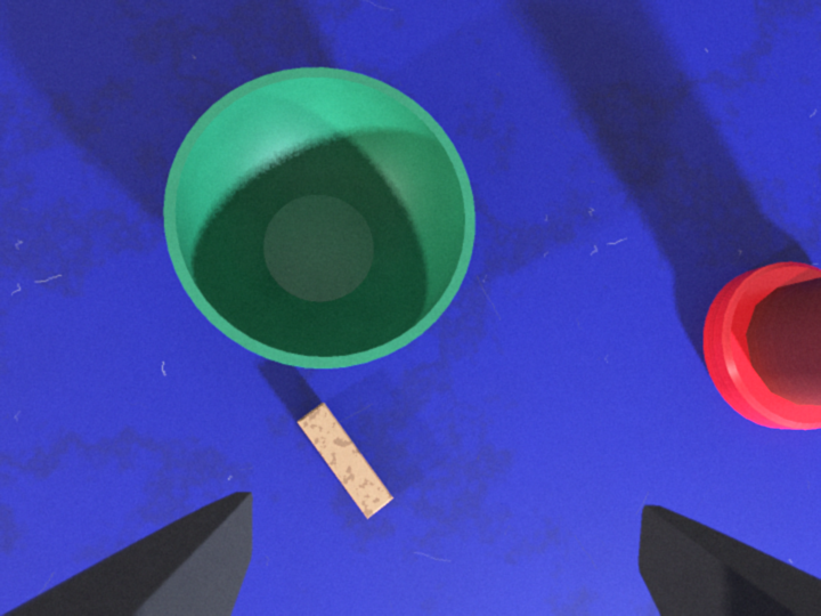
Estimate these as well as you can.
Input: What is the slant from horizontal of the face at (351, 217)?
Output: approx. 0 degrees
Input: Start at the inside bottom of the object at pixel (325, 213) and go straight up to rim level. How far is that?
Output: approx. 2.5 inches
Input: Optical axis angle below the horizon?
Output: approx. 77 degrees
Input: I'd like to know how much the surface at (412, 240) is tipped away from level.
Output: approx. 51 degrees
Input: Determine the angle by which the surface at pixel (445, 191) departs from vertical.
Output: approx. 11 degrees
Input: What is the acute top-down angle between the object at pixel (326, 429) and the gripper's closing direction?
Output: approx. 51 degrees
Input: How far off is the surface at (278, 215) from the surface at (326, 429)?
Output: approx. 4.3 inches
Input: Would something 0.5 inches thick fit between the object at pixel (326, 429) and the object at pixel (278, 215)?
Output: yep
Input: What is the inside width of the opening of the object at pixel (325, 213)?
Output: approx. 4.7 inches
